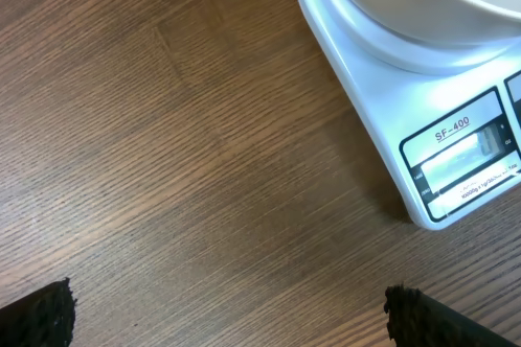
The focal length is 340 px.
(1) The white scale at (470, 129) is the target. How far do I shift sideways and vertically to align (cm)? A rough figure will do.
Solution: right 13, up 1
